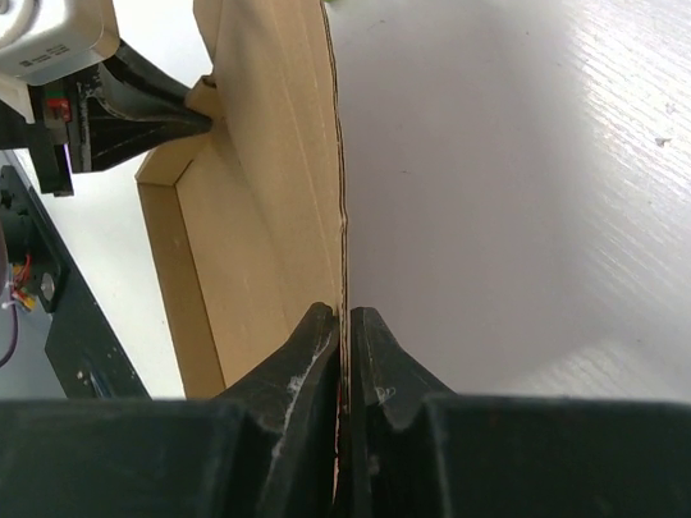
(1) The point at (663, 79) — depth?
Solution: Approx. 18.6 centimeters
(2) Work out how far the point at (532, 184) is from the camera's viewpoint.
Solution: Approx. 22.0 centimeters
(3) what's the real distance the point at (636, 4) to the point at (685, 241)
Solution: Approx. 9.3 centimeters
